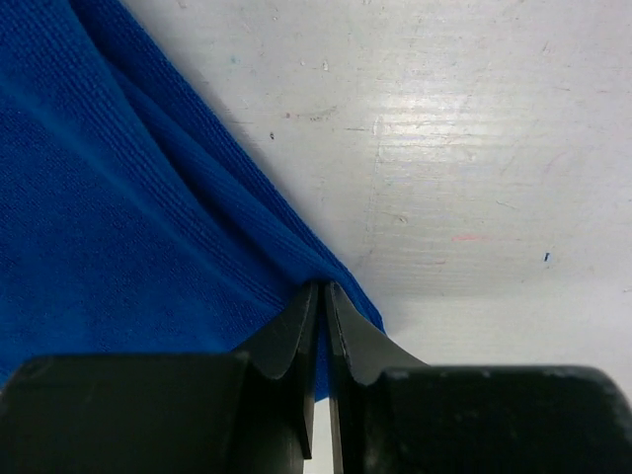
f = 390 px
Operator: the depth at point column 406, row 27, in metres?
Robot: 0.107 metres
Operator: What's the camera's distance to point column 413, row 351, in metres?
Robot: 0.177 metres
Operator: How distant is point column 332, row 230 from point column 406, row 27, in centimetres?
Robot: 6.9 centimetres
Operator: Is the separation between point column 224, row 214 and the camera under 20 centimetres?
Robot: Yes
